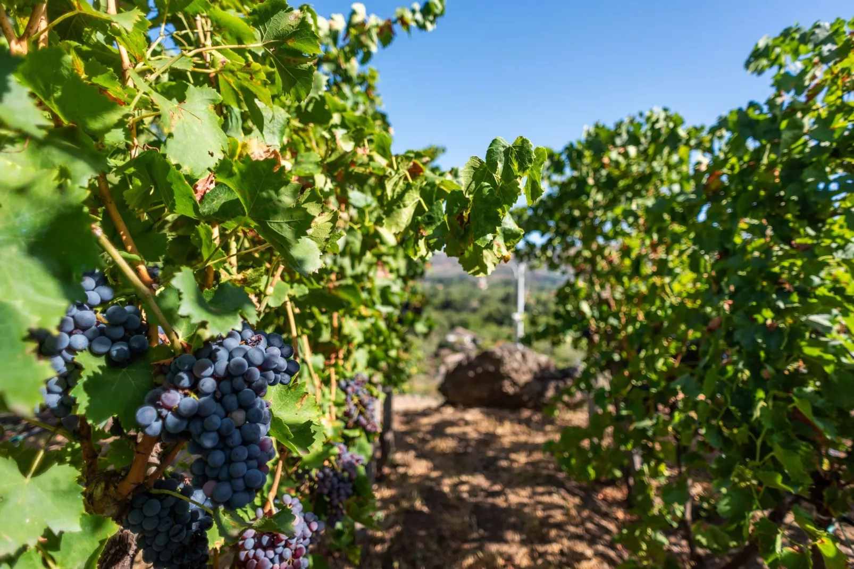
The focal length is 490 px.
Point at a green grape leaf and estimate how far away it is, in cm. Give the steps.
Pixel: (281, 211)
Edges: (236, 162), (321, 265)
Size in the image = √((321 - 236)² + (265 - 162)²) = 134 px
Physical size ≈ 12.2 cm
Distance = focal length × physical size / size in the image = 490 × 12.2 / 134 = 44.6 cm
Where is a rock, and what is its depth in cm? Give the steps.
Pixel: (505, 379)
Edges: (439, 386), (576, 374)
Size in the image = √((576 - 439)² + (386 - 374)²) = 138 px
Physical size ≈ 127.1 cm
Distance = focal length × physical size / size in the image = 490 × 127.1 / 138 = 451.3 cm
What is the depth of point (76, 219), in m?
0.334
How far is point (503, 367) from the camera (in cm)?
451.0
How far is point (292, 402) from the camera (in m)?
0.500
